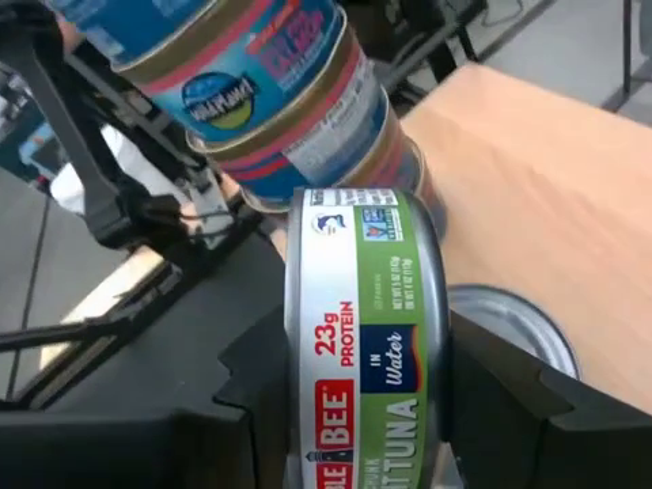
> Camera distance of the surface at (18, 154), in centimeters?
Approximately 230.9 centimeters
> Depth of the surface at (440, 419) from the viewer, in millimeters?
Approximately 87 millimeters
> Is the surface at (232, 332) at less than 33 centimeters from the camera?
No
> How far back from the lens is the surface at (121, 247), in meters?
Approximately 0.550 meters
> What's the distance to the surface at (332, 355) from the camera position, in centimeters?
Approximately 8.4 centimeters
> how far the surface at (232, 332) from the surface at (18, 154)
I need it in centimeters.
Approximately 241.2 centimeters
